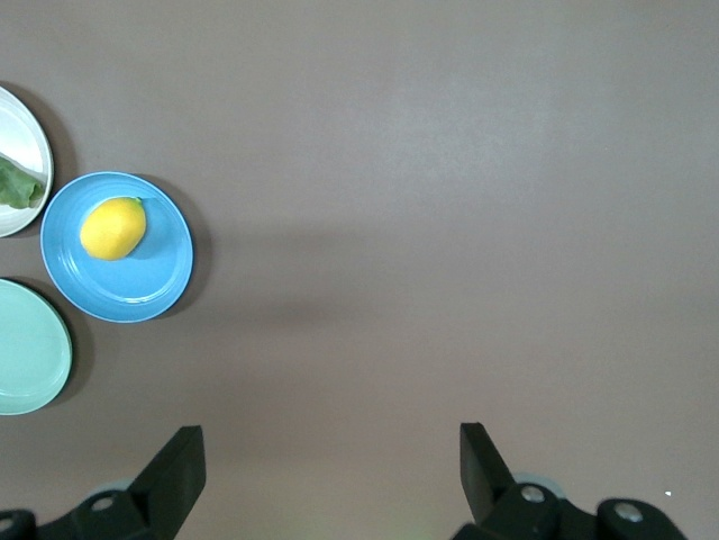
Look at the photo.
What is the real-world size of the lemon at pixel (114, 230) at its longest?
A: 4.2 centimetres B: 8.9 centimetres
B: 8.9 centimetres
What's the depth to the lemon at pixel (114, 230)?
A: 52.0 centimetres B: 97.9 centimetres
A: 52.0 centimetres
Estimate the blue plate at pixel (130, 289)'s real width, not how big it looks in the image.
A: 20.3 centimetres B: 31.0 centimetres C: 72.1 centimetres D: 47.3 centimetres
A: 20.3 centimetres
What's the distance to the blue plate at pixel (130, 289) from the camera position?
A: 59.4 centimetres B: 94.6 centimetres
A: 59.4 centimetres
